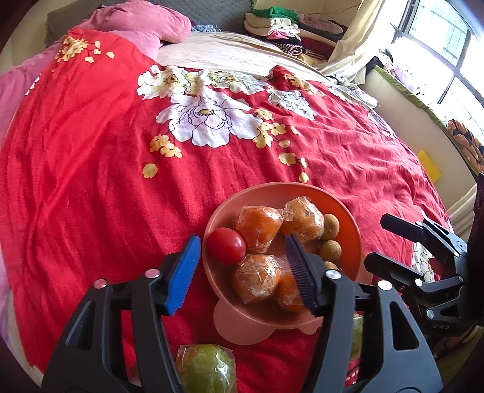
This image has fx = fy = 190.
### Can you tell me if the bowl near (348, 218) is right or left of the tomato near (227, 245) in this shot?
right

### width of the tomato near (227, 245) less than 1.9 cm? Reply YES or NO.
NO

